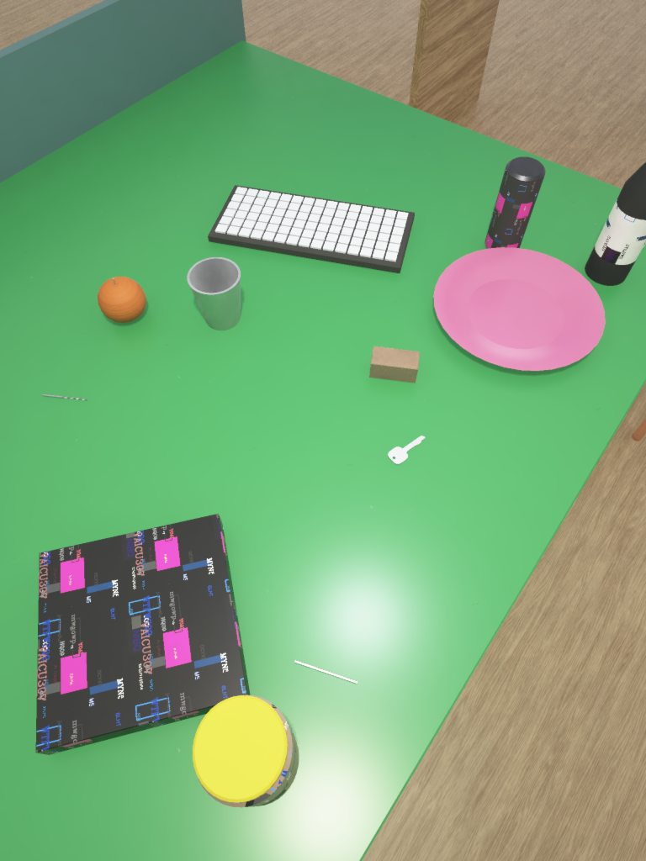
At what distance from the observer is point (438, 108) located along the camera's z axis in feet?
8.099

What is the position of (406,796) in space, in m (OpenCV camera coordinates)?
(0.182, 0.797, 1.279)

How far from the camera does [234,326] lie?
0.821 m

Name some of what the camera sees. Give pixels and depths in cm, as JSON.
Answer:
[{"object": "cup", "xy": [216, 280], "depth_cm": 80.7}]

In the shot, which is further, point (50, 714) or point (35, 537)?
point (35, 537)

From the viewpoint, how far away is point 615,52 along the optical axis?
117.64 inches

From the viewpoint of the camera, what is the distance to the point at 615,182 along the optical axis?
7.948ft

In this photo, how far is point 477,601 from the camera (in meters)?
0.614

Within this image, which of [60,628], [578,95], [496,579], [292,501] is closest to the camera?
[60,628]

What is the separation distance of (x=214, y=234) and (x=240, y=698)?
2.280ft

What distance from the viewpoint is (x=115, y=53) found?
3.429 ft

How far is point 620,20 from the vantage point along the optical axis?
3170mm

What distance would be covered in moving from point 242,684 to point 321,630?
97 mm

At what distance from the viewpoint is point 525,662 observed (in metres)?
1.425

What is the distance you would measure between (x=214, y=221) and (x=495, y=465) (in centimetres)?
58.8

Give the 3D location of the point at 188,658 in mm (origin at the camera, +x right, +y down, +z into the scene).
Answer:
(-127, 217, 557)

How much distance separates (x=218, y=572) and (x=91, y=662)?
142 mm
